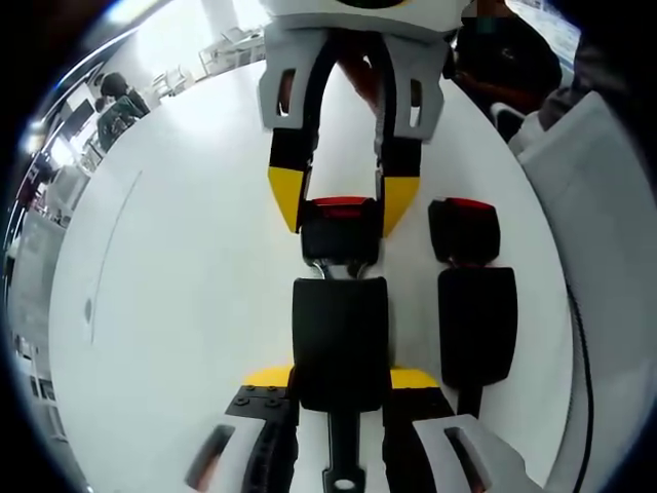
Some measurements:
Weighing the spot at 346,201 against the spot at 436,111 for camera distance, the nearer is the spot at 436,111.
The distance between the lens and the spot at 373,448 is 10 cm.
The range from the camera to the spot at 386,310 is 11 cm.
Comparing how far the spot at 442,186 and the spot at 514,287 are from the camera, the farther is the spot at 442,186.
The depth of the spot at 326,200 is 14 cm.
Measured in 3D, the distance from the spot at 514,287 to the spot at 436,111 is 11 cm.
Measured point to point, the spot at 346,201 and the spot at 386,310 are 7 cm apart.
